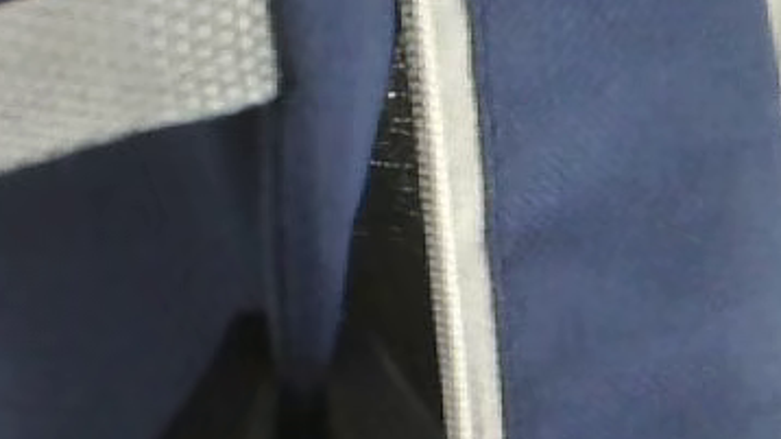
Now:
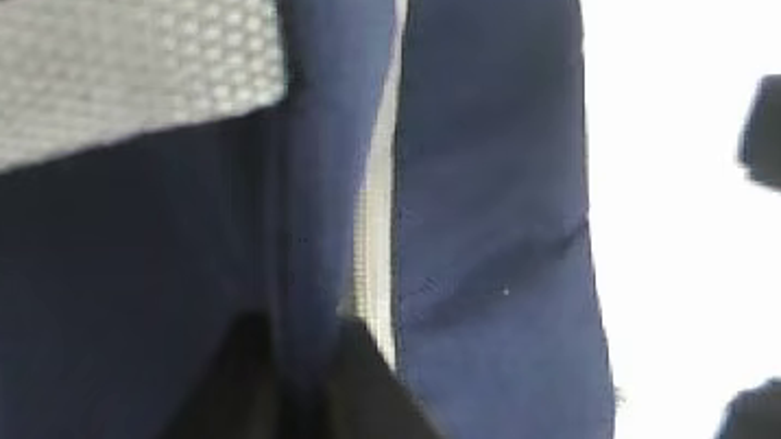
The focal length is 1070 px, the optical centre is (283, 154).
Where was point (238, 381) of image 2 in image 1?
on the gripper
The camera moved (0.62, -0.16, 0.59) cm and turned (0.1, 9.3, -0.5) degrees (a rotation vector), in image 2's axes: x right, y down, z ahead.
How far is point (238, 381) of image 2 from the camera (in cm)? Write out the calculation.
Same point in image 1: it moves with the camera, so can't triangulate
Depth ≈ 10.0 cm
